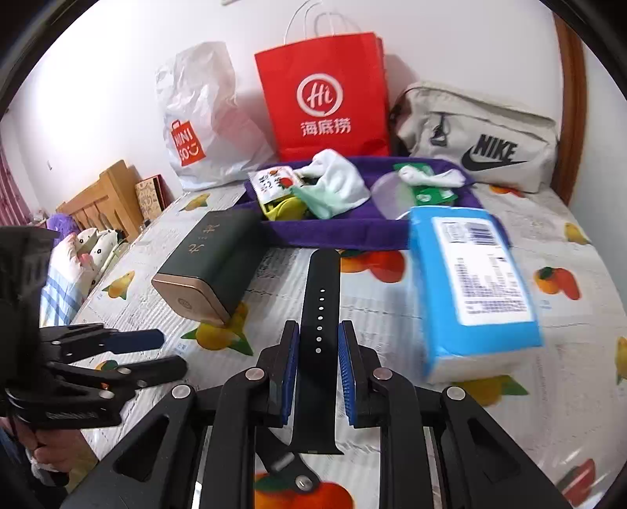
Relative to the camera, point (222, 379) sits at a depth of 183 millimeters.
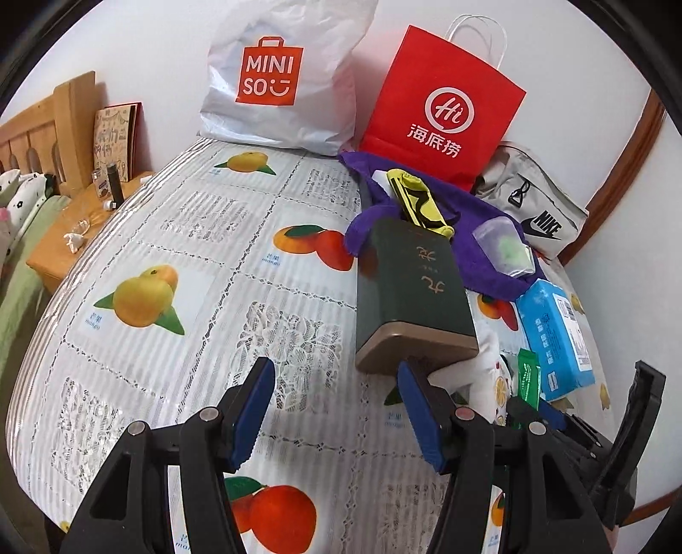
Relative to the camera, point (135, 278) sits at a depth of 177 millimeters.
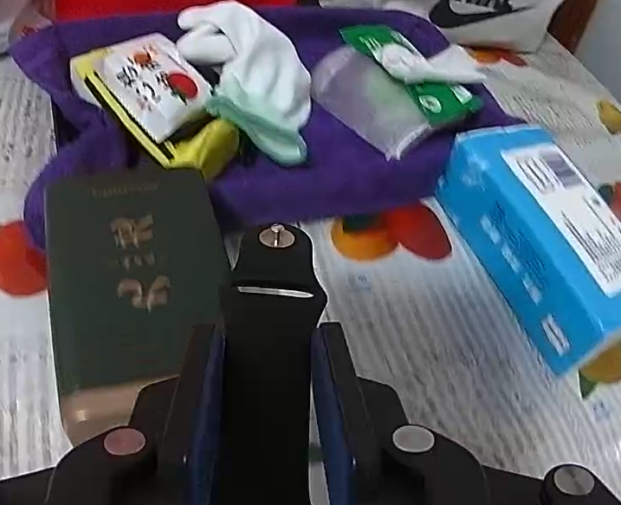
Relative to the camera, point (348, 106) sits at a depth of 395 millimeters.
